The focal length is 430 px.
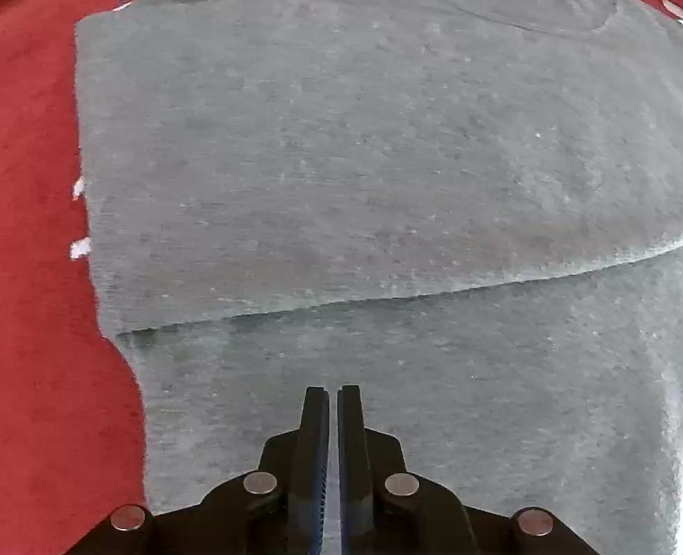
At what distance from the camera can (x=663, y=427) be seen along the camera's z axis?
136mm

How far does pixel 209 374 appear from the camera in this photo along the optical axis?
140 millimetres

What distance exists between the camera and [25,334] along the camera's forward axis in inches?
5.72

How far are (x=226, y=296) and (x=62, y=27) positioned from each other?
0.688 ft

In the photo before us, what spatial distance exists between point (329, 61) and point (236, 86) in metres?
0.043

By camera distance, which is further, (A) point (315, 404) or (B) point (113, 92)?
(B) point (113, 92)

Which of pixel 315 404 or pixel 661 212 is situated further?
pixel 661 212

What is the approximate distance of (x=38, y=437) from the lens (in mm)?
135

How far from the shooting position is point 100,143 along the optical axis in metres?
0.159

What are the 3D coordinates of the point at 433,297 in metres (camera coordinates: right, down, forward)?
(0.033, 0.007, 0.153)

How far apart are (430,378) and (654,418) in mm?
105

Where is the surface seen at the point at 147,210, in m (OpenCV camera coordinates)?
(-0.074, -0.026, 0.150)

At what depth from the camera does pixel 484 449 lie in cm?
13.6

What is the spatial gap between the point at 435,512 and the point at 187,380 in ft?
0.327

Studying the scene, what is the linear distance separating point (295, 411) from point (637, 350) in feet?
0.471

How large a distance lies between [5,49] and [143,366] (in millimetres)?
234

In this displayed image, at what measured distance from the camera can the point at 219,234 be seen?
0.149 metres

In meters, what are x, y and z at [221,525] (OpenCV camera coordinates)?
(-0.021, 0.044, 0.065)

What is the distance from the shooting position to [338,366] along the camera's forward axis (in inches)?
5.68

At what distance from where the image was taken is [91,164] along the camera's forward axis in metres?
0.156
